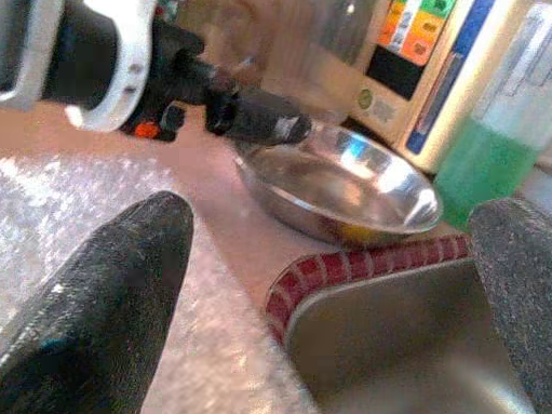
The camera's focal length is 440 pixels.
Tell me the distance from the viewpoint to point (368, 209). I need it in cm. 31.0 centimeters
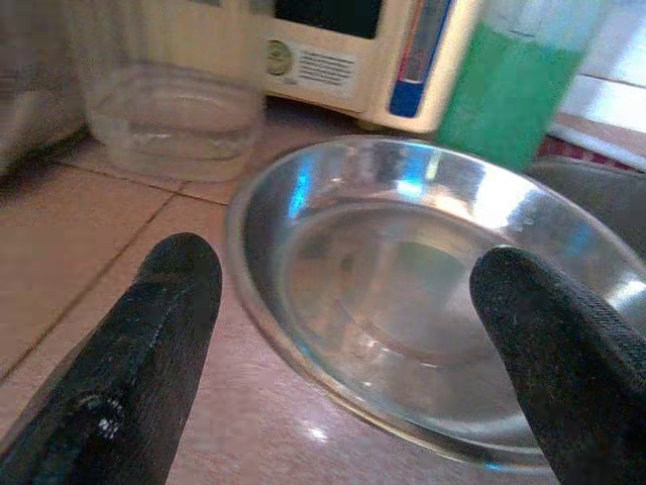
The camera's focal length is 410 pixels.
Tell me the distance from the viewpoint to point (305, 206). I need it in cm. 19.2 centimeters
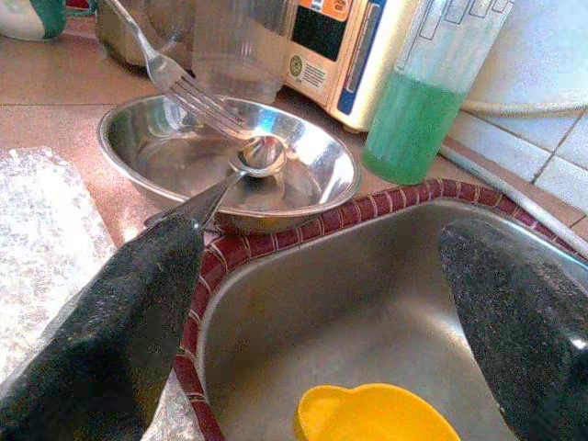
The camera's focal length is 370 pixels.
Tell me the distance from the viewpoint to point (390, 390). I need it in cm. 27.3 centimeters
